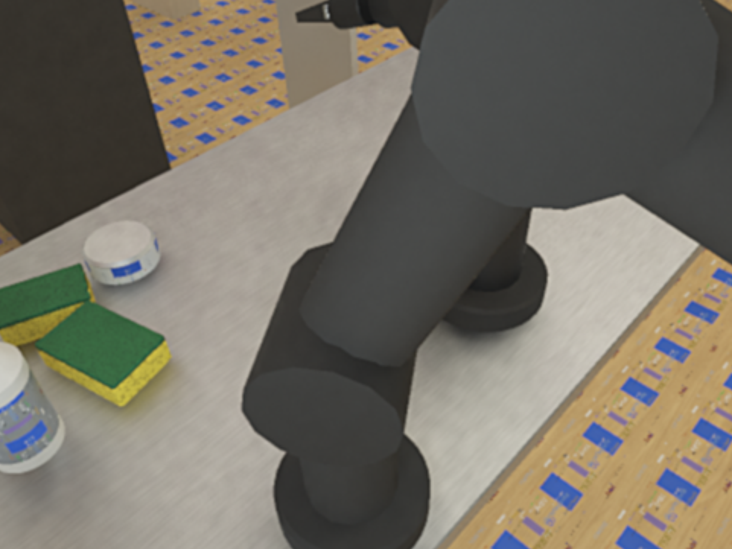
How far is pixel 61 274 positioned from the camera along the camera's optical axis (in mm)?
728

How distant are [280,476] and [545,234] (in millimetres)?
452

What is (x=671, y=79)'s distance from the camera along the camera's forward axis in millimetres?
210

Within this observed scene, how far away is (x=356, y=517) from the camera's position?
0.50 meters

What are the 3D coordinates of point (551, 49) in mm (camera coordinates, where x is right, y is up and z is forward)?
(60, 73, 210)

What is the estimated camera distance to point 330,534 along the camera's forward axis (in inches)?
19.77

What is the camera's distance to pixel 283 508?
1.702ft

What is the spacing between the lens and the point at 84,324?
0.67m

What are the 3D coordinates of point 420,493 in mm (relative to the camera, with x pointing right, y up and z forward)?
(44, -177, 525)

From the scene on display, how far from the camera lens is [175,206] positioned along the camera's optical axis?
0.87m

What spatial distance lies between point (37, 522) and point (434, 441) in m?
0.35

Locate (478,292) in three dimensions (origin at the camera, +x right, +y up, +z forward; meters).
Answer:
(0.119, -0.019, 0.688)

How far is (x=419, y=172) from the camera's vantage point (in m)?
0.28

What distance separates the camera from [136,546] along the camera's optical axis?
536 mm
